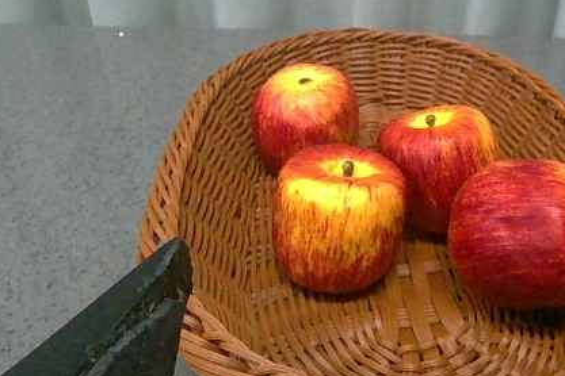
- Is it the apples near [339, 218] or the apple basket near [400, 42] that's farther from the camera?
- The more distant is the apple basket.
